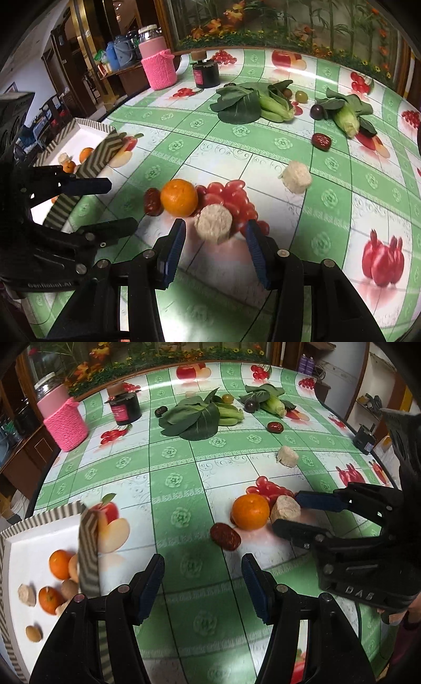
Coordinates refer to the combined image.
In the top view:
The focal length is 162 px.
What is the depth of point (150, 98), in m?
0.334
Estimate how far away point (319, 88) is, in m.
0.272
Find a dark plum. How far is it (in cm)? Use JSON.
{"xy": [316, 111], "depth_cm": 20.1}
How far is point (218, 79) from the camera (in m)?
0.313
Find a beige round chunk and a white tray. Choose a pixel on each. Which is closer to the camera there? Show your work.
Beige round chunk: at (213, 223), depth ≈ 11.8 cm
White tray: at (89, 132), depth ≈ 26.4 cm
Depths: 11.8 < 26.4
Answer: beige round chunk
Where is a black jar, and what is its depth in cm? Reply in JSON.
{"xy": [206, 74], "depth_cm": 28.8}
